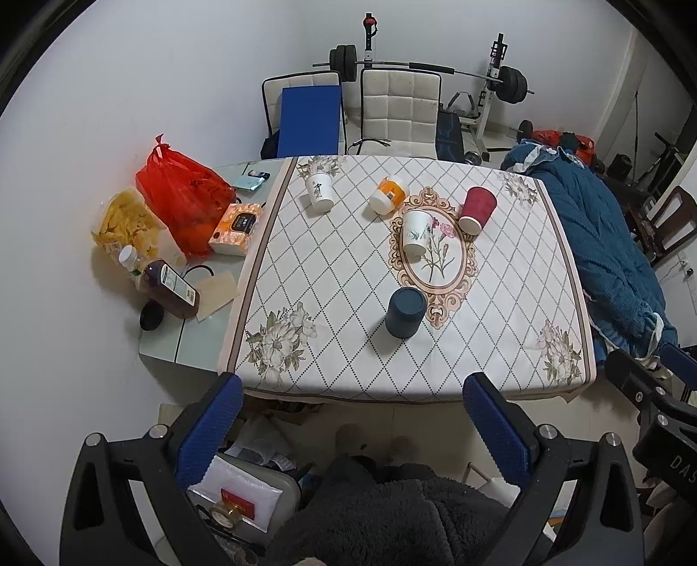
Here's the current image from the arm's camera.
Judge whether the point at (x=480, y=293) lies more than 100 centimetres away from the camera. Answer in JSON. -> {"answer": false}
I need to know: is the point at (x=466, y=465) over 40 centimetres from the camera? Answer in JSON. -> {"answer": true}
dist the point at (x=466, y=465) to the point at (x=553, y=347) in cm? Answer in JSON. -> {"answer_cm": 83.9}
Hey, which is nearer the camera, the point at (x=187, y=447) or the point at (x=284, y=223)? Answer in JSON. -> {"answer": "point at (x=187, y=447)"}
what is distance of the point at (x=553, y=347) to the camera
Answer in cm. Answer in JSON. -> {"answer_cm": 48.5}
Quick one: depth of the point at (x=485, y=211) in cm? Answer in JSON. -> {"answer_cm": 59.5}
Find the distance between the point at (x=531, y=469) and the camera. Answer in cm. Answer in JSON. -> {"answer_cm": 5.2}
